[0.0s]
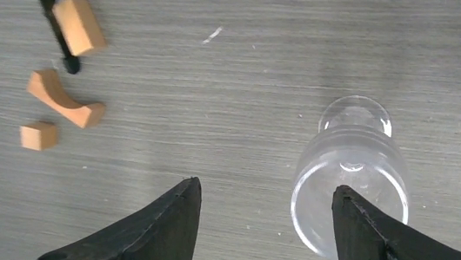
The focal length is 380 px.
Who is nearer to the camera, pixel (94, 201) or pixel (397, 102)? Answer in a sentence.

Pixel (397, 102) is nearer the lens.

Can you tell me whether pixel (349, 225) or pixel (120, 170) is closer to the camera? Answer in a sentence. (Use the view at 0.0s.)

Pixel (349, 225) is closest.

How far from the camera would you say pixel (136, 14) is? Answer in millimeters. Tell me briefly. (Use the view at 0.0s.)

390 mm, roughly.

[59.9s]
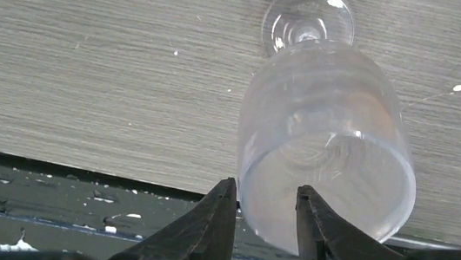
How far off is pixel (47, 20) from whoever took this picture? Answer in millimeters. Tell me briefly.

About 304 mm from the camera.

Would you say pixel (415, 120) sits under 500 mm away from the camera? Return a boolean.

True

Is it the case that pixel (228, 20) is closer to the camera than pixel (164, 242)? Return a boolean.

False

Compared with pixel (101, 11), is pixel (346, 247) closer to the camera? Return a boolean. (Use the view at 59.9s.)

True

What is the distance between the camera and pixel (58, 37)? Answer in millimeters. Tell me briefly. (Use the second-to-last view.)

Estimated at 392 mm.

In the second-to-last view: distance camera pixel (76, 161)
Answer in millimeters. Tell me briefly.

Looks like 458 mm.

